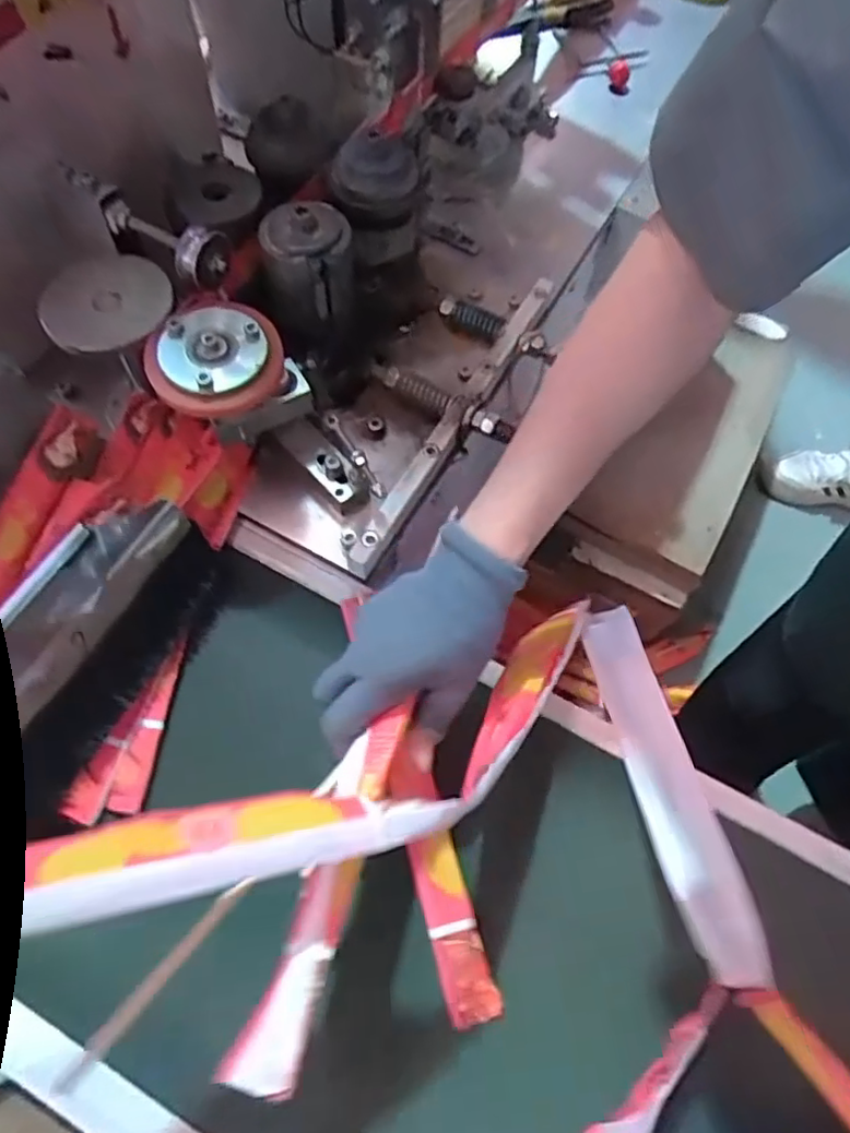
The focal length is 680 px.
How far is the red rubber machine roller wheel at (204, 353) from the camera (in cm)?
43.7
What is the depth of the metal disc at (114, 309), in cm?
45.3
